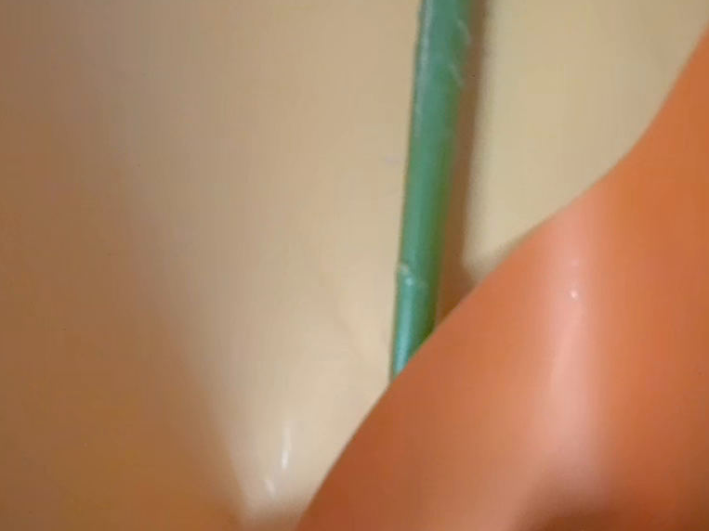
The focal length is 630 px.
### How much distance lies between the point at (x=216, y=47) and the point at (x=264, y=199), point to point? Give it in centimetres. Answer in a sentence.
The point at (x=216, y=47) and the point at (x=264, y=199) are 2.2 centimetres apart.

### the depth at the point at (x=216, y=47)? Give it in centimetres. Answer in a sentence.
The depth of the point at (x=216, y=47) is 10.0 centimetres.

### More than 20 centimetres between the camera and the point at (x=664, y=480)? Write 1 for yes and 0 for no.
0

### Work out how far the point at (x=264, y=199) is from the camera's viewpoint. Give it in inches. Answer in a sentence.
From the viewpoint of this photo, the point at (x=264, y=199) is 4.2 inches away.

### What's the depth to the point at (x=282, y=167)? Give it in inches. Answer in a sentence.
Measured from the camera, the point at (x=282, y=167) is 4.0 inches away.

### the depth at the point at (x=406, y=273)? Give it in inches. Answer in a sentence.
The z-distance from the camera to the point at (x=406, y=273) is 3.7 inches.

